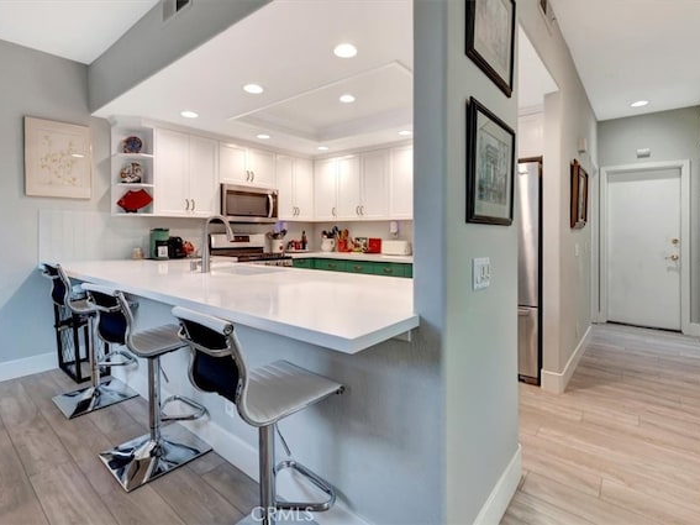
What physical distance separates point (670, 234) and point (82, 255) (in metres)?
6.65

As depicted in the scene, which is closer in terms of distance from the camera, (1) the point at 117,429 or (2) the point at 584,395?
(1) the point at 117,429

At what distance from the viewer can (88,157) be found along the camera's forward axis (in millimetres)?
3586

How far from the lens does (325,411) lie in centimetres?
161

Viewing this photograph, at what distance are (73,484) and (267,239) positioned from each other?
352 centimetres

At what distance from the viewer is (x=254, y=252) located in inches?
189

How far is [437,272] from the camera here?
1.23 m

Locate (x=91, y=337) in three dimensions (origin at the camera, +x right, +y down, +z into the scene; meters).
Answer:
(-1.77, 0.52, 2.66)

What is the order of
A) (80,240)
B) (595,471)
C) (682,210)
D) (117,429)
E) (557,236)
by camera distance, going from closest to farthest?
(595,471)
(117,429)
(557,236)
(80,240)
(682,210)

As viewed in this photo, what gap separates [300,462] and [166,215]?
2971 mm

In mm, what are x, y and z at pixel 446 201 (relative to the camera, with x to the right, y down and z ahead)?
(303, -190, 1223)

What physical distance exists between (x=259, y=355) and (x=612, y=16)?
10.7ft

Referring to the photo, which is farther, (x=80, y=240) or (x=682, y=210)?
(x=682, y=210)

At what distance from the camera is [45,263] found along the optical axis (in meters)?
3.19

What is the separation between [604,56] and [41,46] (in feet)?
15.7

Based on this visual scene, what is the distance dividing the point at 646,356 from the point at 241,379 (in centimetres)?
435

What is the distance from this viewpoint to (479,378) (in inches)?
60.3

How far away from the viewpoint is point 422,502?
1308 millimetres

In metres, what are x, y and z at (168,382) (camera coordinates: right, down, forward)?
(-1.19, 0.78, 2.54)

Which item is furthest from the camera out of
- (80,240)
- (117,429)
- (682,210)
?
(682,210)

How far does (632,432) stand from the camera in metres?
2.43

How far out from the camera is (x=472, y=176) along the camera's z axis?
4.55 ft

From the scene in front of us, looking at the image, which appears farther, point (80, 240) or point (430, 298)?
point (80, 240)
